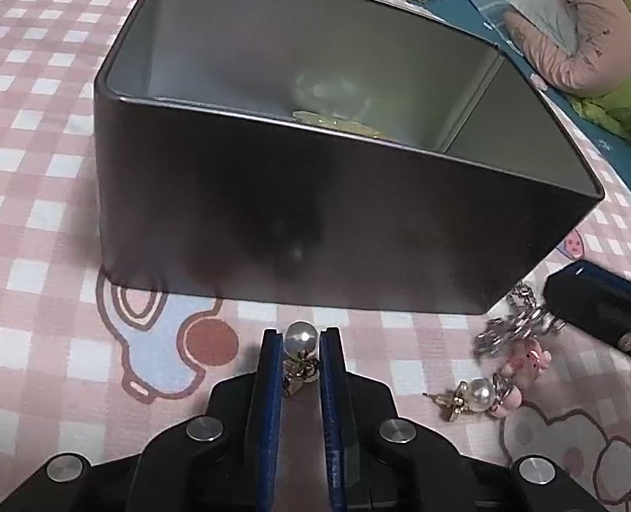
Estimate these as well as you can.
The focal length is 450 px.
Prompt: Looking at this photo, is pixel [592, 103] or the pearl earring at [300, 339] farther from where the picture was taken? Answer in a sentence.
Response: I'd go with pixel [592, 103].

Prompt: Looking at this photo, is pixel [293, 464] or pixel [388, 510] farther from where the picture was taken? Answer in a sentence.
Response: I'd go with pixel [293, 464].

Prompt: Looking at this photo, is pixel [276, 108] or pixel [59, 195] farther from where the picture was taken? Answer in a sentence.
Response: I'd go with pixel [276, 108].

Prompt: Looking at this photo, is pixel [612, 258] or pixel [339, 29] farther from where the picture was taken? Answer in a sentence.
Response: I'd go with pixel [612, 258].

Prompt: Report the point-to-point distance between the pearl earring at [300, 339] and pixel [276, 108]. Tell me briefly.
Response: About 108 mm.

